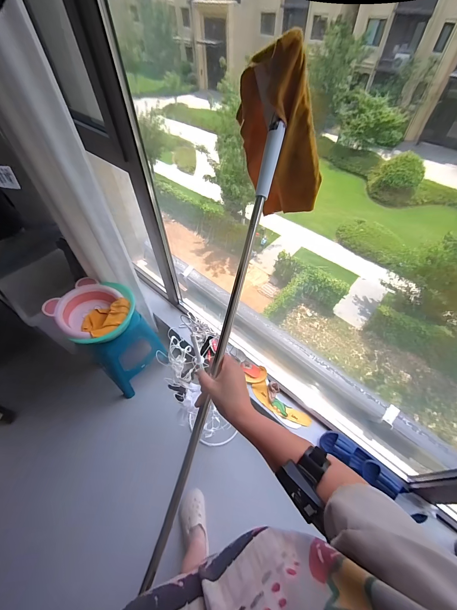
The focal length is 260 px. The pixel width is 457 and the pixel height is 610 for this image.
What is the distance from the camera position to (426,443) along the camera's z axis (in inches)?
42.09

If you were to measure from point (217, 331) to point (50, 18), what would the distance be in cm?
142.6

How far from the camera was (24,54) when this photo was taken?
2.065 feet

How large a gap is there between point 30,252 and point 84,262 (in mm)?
379

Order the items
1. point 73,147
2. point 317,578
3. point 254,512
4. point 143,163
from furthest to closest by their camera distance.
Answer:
point 254,512 > point 143,163 > point 73,147 > point 317,578

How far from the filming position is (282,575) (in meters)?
0.22

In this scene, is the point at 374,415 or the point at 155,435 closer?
the point at 374,415

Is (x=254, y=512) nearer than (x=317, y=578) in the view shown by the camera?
No

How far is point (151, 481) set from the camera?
4.825 ft

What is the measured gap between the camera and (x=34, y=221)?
1.25 m

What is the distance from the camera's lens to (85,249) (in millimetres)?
1106

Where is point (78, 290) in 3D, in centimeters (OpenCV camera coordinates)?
(-69.0, -6.6, 117.5)

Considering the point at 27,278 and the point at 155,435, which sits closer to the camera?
the point at 27,278

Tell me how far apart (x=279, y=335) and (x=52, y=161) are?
117.9cm

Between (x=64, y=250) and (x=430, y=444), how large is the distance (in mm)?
1956

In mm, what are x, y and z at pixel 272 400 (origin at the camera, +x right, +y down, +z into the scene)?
(218, 473, 1271)

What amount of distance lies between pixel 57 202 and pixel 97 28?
52.7cm

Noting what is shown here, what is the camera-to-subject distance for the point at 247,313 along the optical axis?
1.51 meters

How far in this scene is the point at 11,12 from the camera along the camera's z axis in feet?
1.89

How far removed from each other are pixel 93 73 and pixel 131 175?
1.008 feet

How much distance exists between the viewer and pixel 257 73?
49.4 centimetres

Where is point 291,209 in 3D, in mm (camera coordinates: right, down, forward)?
(157, -238, 634)

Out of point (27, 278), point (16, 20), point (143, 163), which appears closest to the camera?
point (16, 20)
